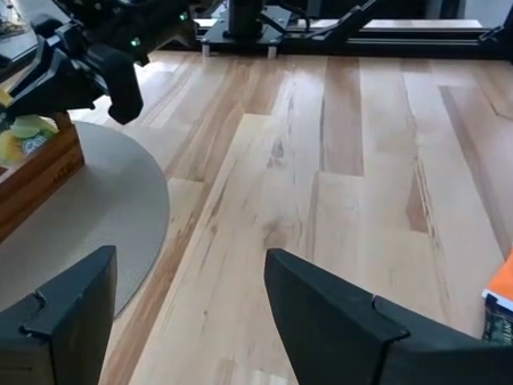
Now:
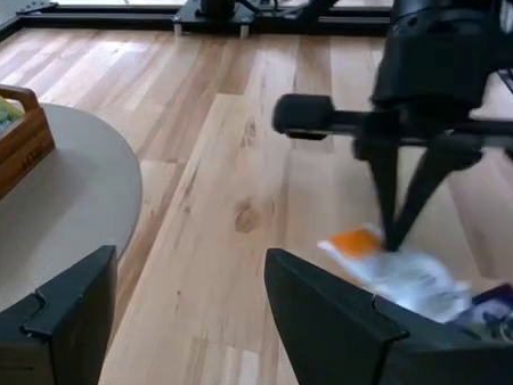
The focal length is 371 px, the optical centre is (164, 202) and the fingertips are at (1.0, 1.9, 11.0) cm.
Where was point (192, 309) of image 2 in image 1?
[219, 330]
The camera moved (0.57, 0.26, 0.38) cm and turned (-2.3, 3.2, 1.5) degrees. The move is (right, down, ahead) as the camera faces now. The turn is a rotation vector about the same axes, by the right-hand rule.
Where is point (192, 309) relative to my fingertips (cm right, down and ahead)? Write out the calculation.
Same point in image 1: (219, 330)
Lens distortion: small
With the camera's turn undone = (219, 330) rotated by (2.3, -3.2, -1.5) degrees = (200, 312)
Parallax in x = 200 - 192 = 8 px, too small to triangulate
Depth ≈ 24.0 cm
Right of the camera = (x - centre x) × depth / focal length = (192 - 164) × 24.0 / 371 = 1.8 cm
Down from the camera = (y - centre y) × depth / focal length = (309 - 202) × 24.0 / 371 = 6.9 cm
Offset = (right, down, depth) - fingertips = (1.8, 6.9, 24.0) - (1.0, 1.9, 11.0) = (0.8, 5.0, 13.0) cm
If I closed now, would that point be between the fingertips? no
